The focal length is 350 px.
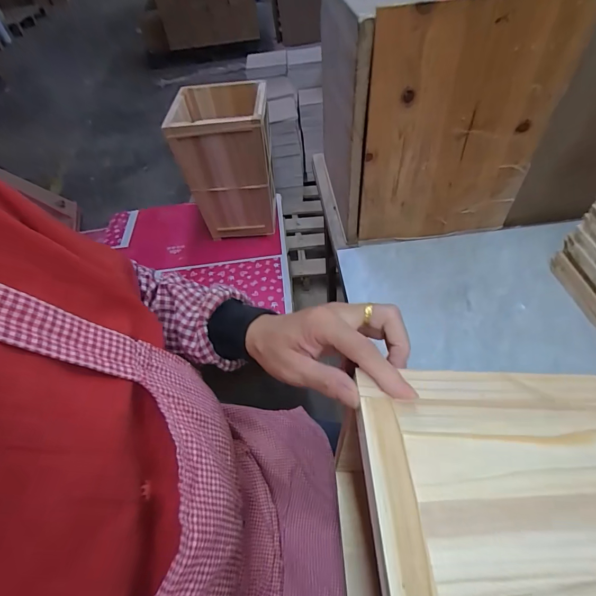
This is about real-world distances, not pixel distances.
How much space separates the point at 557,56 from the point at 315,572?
789mm

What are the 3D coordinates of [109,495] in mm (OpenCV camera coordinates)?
(-95, 100, 177)

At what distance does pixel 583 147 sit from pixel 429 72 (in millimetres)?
356

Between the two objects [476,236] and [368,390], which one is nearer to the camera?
[368,390]

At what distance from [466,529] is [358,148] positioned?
20.30 inches

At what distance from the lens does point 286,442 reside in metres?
0.58

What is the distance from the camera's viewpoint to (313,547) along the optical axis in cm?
52.4

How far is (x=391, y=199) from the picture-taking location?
24.90 inches

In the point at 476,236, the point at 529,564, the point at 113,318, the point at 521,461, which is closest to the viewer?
the point at 529,564

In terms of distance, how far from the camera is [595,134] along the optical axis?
23.71 inches

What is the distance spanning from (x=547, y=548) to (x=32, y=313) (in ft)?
1.07

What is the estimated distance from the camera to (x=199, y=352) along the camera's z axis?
33.3cm

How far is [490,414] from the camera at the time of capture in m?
0.25

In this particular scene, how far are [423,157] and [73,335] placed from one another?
21.84 inches

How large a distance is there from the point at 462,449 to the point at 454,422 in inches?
0.73

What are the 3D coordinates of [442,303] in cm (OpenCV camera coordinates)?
(24.4, 1.0, 59.0)

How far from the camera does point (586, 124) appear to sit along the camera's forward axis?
1.944ft

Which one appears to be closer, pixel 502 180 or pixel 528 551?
pixel 528 551

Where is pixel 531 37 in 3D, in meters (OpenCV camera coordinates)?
(0.296, -0.329, 0.451)

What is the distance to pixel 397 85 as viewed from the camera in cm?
48.1

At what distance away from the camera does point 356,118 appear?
0.53m

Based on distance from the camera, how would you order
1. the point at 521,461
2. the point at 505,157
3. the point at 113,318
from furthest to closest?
the point at 505,157
the point at 113,318
the point at 521,461

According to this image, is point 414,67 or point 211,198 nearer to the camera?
point 414,67
